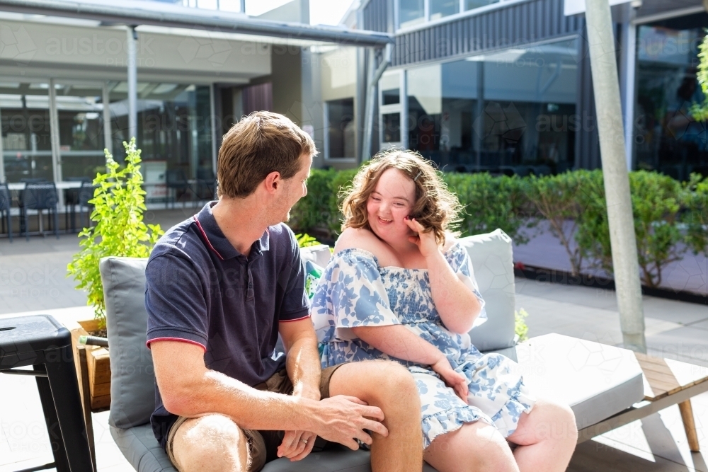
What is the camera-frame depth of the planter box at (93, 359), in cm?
234.4
